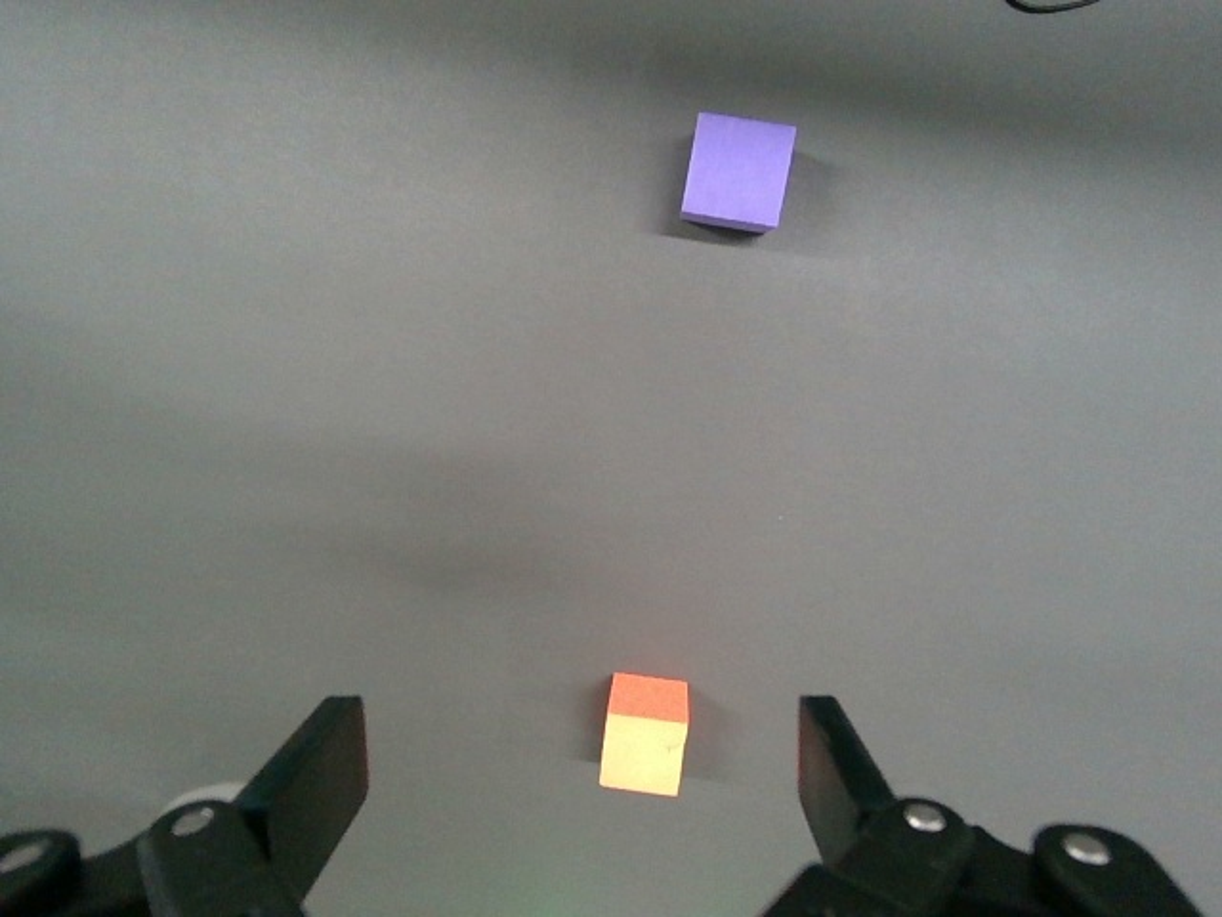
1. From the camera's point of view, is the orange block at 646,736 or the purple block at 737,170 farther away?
the orange block
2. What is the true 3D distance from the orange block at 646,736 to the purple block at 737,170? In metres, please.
approximately 0.40 m
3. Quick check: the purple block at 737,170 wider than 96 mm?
no
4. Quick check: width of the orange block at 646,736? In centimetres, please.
approximately 6 cm
